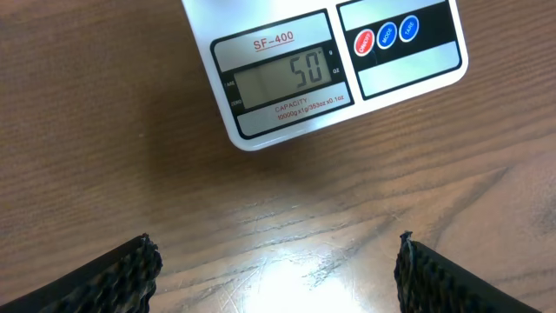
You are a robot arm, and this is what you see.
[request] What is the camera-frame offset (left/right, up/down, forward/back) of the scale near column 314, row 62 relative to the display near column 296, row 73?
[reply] Right 10 mm, up 7 mm, forward 1 mm.
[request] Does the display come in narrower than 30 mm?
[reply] Yep.
